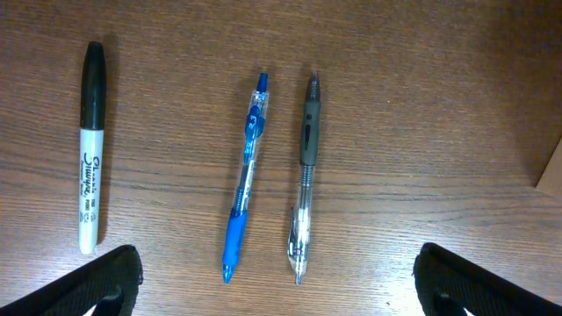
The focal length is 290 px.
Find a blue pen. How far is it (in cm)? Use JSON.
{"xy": [260, 95], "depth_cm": 17.1}
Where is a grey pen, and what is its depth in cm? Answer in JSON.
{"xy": [299, 232], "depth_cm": 19.2}
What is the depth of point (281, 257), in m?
0.205
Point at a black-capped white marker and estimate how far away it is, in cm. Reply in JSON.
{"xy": [92, 102], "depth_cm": 16.6}
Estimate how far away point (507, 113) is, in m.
0.188
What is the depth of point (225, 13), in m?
0.170
